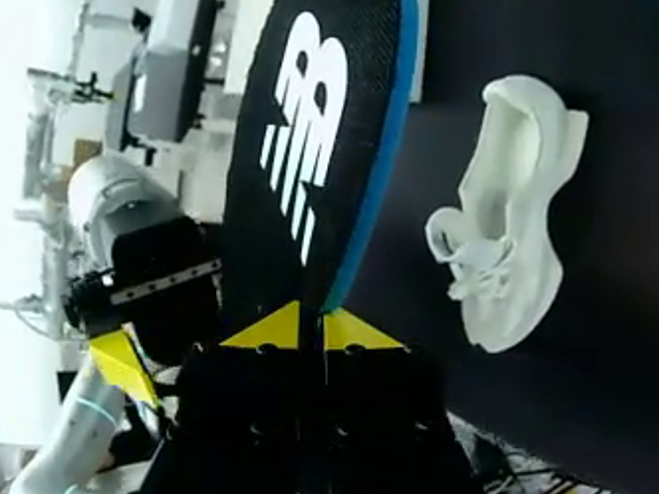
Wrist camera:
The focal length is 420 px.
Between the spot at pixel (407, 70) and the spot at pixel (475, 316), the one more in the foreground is the spot at pixel (407, 70).
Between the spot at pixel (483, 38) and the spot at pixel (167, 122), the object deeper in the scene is the spot at pixel (167, 122).
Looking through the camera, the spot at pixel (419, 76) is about 54.6 cm away.
